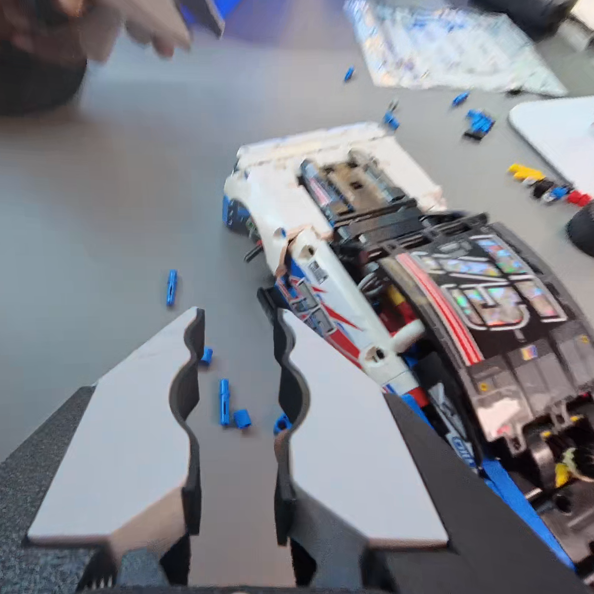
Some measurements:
Between the spot at pixel 97,388 and the spot at pixel 508,131, the more distant from the lens is the spot at pixel 508,131.
The z-distance from the camera to the car at 406,296 is 0.168 meters.
Seen from the camera, the desk at 5,260 lies at a depth of 0.214 meters.
Looking at the blue pin at 224,401 and the spot at pixel 450,42, the camera sits closer to the blue pin at 224,401.
Comparing the spot at pixel 429,242 with the spot at pixel 565,170, the nearer to the camera is the spot at pixel 429,242.
The desk at 5,260 and the spot at pixel 450,42 are 0.498 meters apart.
For the spot at pixel 116,161 versus the spot at pixel 342,322, the deeper object is the spot at pixel 116,161.
